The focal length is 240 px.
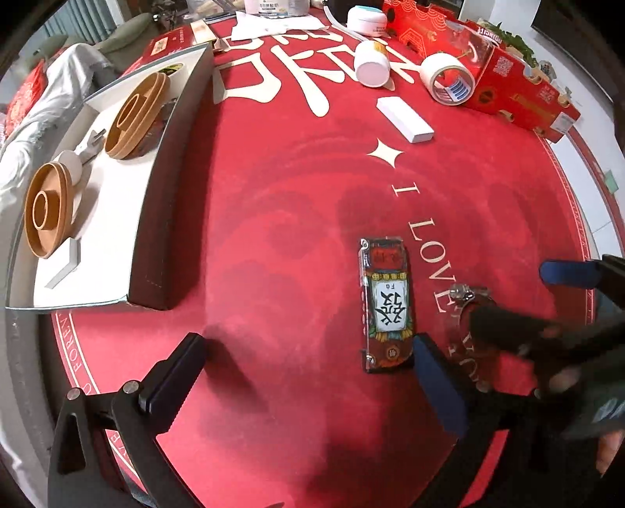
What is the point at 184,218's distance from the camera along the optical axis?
0.131 meters

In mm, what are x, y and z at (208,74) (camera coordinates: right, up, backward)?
(-103, 202, -175)

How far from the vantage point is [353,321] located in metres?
0.114

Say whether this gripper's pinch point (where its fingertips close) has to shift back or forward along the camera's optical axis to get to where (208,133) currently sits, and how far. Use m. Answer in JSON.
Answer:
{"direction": "forward", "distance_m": 0.023}

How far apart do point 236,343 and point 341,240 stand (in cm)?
7.6

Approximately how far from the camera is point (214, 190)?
13.6 cm

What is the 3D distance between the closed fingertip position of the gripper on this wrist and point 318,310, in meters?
0.021

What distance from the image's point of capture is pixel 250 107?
0.162 m

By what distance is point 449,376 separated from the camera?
70mm

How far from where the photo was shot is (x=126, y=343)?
4.28 inches

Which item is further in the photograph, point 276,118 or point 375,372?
point 276,118

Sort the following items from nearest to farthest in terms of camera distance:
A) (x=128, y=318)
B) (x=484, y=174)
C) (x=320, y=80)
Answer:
(x=128, y=318) < (x=484, y=174) < (x=320, y=80)

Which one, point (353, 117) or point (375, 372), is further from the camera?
point (353, 117)

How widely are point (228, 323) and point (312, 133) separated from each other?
0.135 meters

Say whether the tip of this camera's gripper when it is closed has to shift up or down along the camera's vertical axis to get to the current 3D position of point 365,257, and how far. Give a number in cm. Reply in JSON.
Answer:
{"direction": "up", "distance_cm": 4.0}

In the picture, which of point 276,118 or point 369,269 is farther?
point 276,118

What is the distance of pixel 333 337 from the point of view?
0.367 feet

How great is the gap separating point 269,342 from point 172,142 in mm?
135

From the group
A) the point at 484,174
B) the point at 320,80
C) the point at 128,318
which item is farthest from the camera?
the point at 320,80

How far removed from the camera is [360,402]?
0.102 meters

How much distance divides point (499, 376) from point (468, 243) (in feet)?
0.288

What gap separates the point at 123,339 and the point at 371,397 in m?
0.144

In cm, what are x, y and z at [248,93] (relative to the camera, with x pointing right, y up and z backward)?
(-5.2, 15.6, -17.0)

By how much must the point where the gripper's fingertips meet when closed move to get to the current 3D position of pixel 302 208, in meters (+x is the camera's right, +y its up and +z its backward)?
(-0.002, 0.068, -0.002)

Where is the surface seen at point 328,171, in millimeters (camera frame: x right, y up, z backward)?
(14, 59, -140)

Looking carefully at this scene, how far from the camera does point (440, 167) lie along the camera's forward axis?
5.67 inches

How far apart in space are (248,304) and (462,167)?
0.179m
